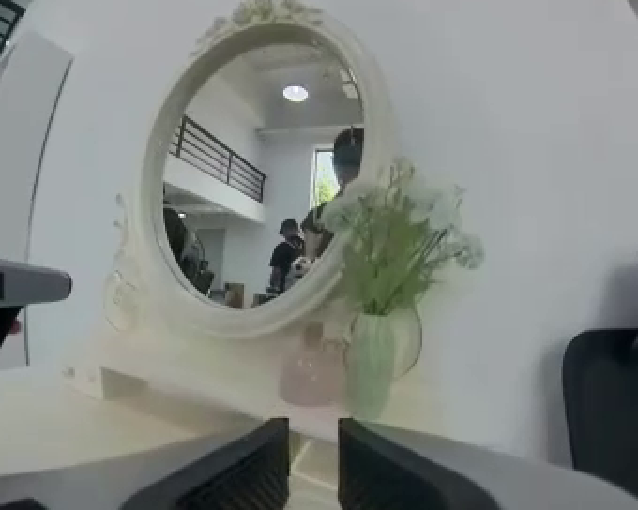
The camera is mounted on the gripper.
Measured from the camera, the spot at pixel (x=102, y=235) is 58 centimeters away.
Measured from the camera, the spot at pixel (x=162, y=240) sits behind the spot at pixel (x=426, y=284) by 22 centimeters.
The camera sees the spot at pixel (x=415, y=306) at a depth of 38 centimeters.
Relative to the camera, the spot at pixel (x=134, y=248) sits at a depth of 52 centimeters.
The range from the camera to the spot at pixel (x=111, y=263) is 56 centimeters.
